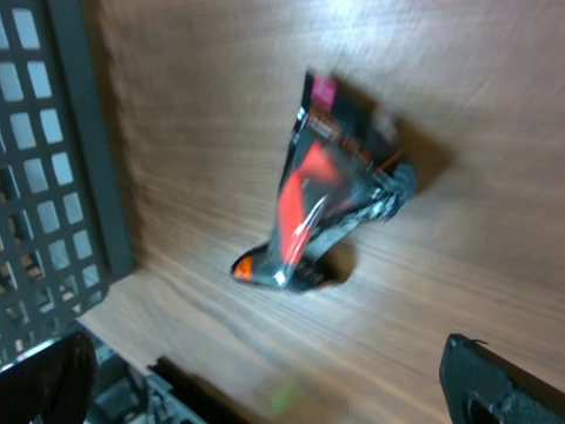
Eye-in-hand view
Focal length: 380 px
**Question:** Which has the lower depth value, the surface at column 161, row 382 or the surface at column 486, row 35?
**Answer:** The surface at column 486, row 35.

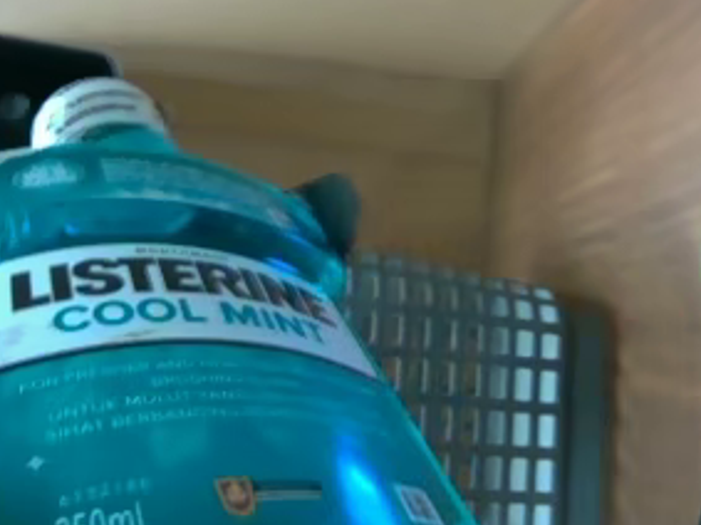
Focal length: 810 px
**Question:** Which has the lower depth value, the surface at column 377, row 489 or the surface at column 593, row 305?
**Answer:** The surface at column 377, row 489.

